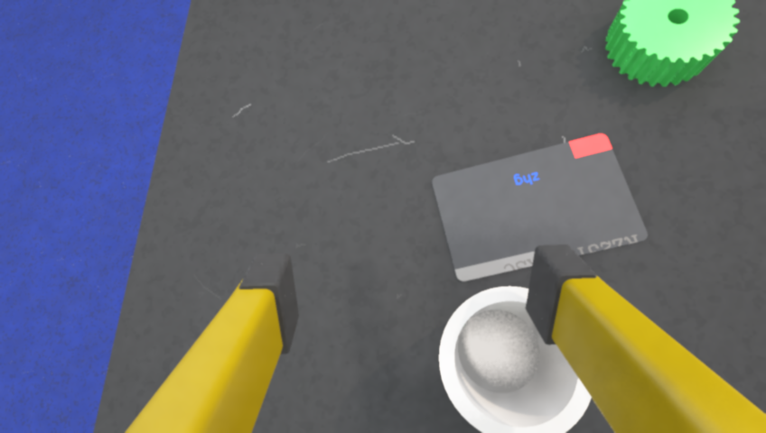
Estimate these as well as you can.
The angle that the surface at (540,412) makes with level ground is 89 degrees.
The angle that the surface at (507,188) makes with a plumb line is 90 degrees.
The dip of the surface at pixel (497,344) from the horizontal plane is 0 degrees.
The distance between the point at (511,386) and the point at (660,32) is 0.17 meters.
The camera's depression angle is 72 degrees.
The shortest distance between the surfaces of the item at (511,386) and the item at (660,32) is 0.12 meters.
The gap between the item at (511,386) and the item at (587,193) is 0.01 meters.
